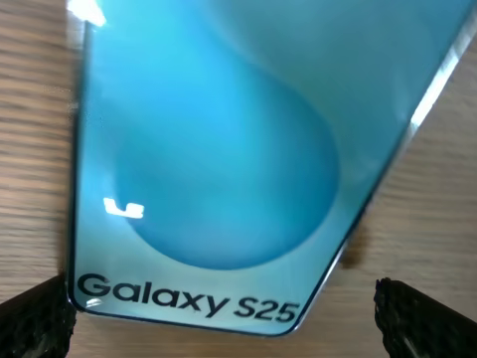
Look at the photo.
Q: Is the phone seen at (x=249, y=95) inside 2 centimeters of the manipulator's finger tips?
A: no
